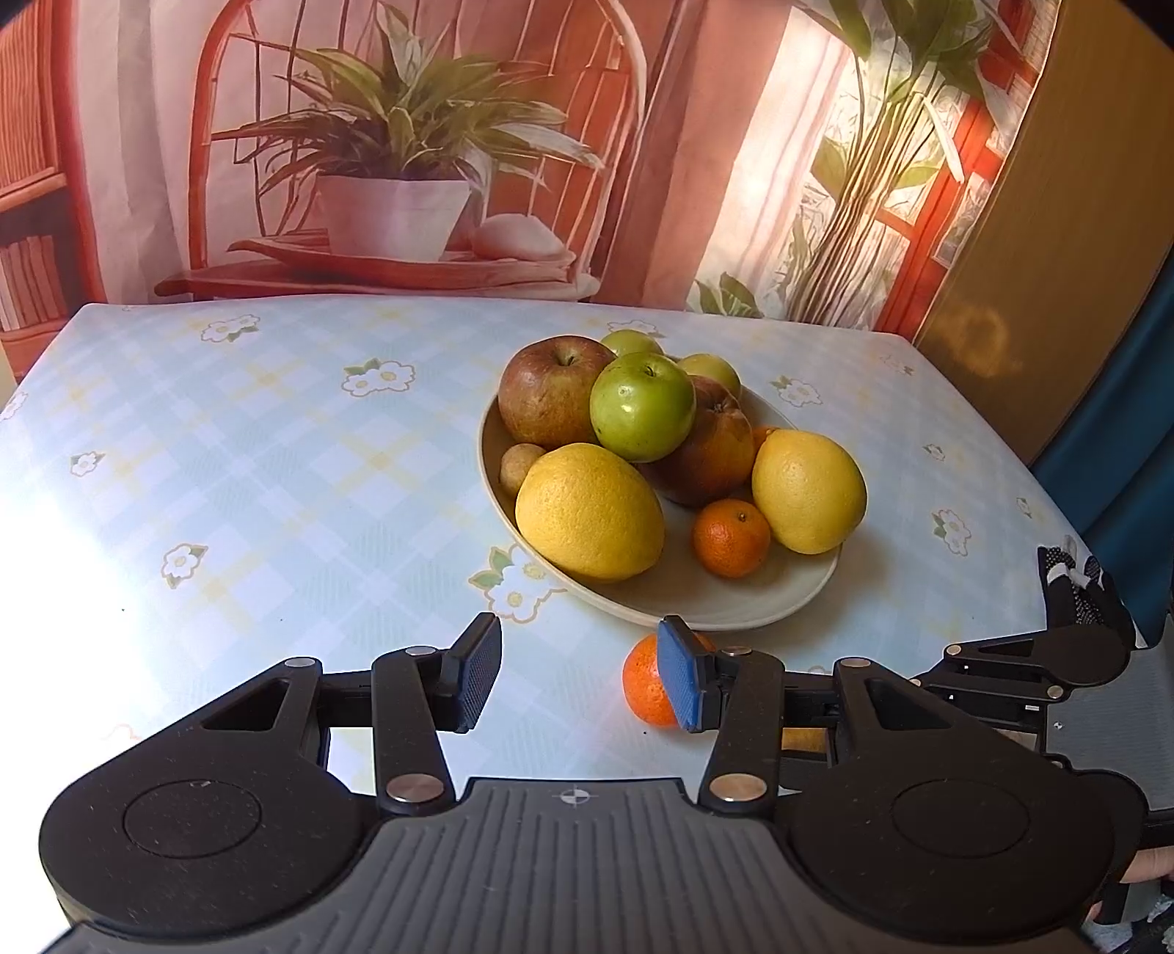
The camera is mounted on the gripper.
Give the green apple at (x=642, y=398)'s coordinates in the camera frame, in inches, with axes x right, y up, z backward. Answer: 1.0, 1.5, -8.5
